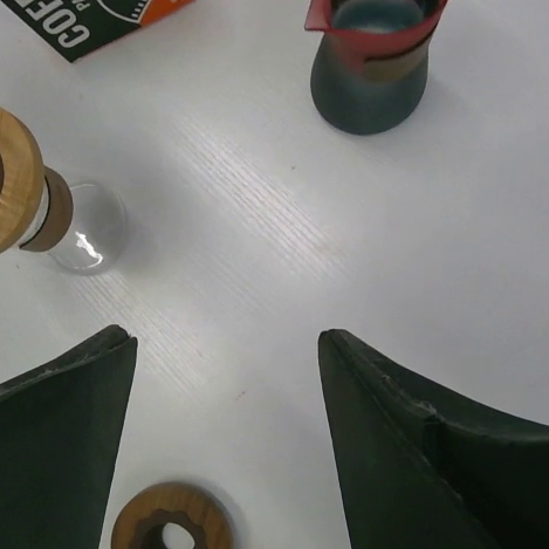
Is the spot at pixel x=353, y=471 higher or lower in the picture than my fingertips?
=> Lower.
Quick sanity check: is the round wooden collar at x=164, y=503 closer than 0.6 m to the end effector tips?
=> Yep.
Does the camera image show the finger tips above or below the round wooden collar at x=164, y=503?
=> Above.
